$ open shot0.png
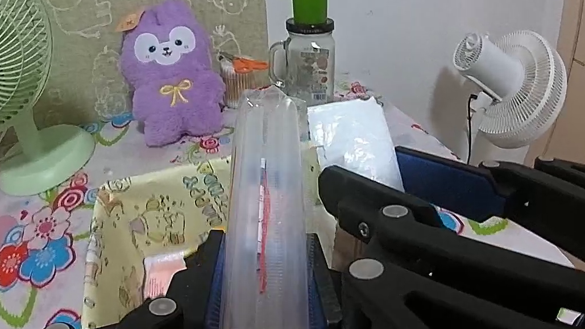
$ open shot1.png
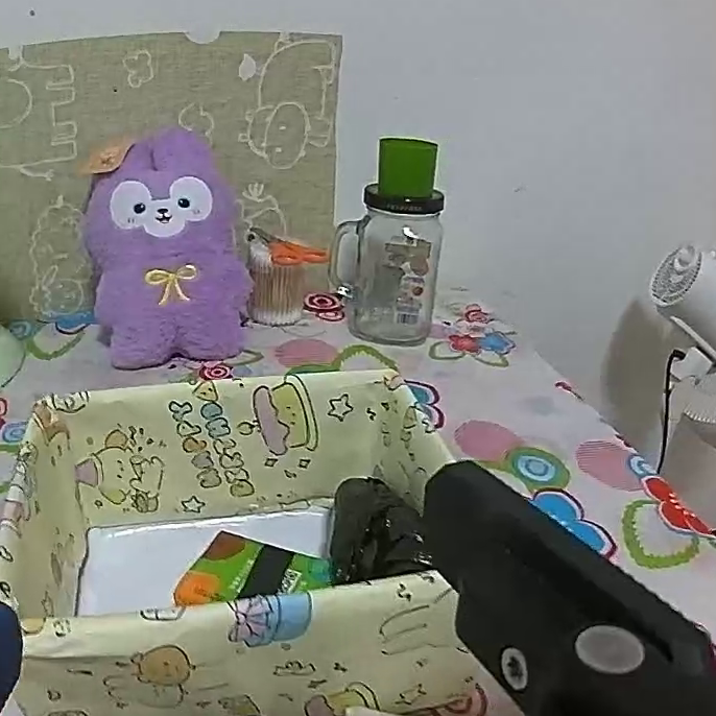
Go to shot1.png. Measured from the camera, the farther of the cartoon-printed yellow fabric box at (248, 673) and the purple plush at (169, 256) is the purple plush.
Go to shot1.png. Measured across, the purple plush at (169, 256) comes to 139mm.
